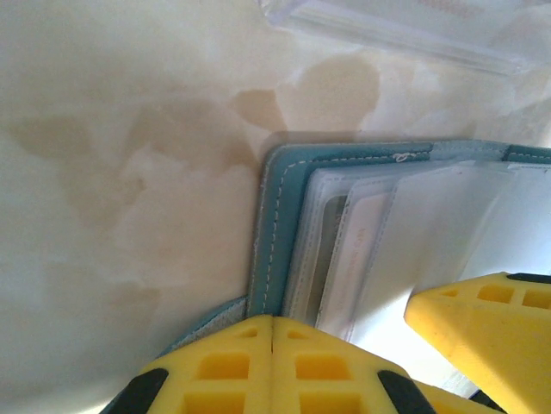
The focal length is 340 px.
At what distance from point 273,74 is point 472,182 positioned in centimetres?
9.5

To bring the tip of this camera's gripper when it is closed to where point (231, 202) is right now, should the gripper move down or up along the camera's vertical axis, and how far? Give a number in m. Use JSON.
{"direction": "up", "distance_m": 0.036}

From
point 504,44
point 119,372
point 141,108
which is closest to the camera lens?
point 141,108

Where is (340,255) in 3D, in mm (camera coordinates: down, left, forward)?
(12, -19, 91)

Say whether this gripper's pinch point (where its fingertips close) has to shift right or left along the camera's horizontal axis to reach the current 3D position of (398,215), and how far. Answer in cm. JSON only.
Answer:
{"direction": "right", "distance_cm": 3.8}

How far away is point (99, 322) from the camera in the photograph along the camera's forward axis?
0.229ft

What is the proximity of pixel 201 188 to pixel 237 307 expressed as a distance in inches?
1.37

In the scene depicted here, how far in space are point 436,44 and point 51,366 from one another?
0.387 feet

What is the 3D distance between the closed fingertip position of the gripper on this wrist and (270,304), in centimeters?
1.0

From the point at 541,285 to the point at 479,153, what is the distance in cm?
5.1

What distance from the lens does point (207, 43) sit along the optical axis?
5.8 cm

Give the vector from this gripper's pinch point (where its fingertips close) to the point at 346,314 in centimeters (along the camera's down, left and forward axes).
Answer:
(-0.1, -2.4, 1.4)

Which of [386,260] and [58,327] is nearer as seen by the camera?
[58,327]

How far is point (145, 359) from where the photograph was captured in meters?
0.08

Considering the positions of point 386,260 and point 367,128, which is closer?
point 367,128

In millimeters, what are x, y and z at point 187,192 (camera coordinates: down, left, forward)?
(-3, 17, 68)

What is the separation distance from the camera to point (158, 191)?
6.5cm

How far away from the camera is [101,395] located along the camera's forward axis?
0.257ft

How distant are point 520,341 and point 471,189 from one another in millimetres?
54

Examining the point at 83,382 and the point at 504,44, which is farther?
the point at 504,44

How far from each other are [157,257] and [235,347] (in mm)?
26

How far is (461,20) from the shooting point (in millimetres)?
89

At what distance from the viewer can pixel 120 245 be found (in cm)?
6.5

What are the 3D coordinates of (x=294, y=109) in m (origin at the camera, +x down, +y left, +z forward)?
(-0.022, -0.005, 0.073)

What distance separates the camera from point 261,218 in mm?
79

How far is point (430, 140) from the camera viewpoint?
106 mm

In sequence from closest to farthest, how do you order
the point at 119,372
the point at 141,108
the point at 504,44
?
the point at 141,108 → the point at 119,372 → the point at 504,44
